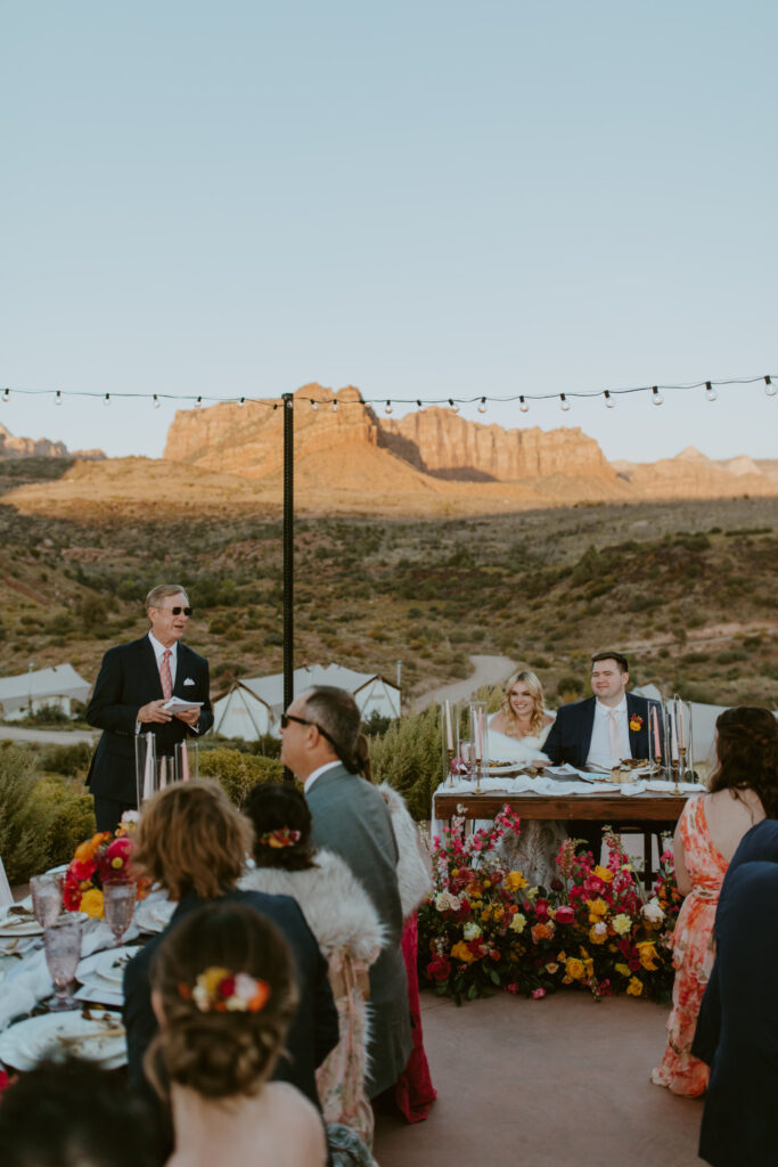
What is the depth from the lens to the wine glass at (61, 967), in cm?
196.7
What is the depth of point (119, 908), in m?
2.25
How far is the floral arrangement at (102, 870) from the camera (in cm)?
229.1
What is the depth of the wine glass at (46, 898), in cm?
216.1
